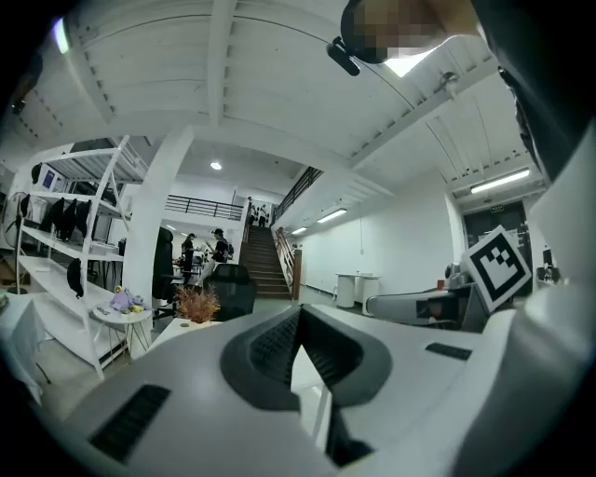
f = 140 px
Q: What's the as-the-crow-flies distance from pixel <386, 211> to pixel <203, 176> in feet?
A: 24.9
Q: Taking depth into account, what's the distance between pixel <304, 143> and pixel <385, 285> in feet?
A: 9.4
Q: which is deeper pixel <386, 211> or pixel <195, 178>
A: pixel <195, 178>
Q: Give me the range from the camera to pixel <400, 162>. [feet]
A: 5.9
Q: What's nearer the camera in this picture, pixel <304, 143> or pixel <203, 176>?
A: pixel <304, 143>
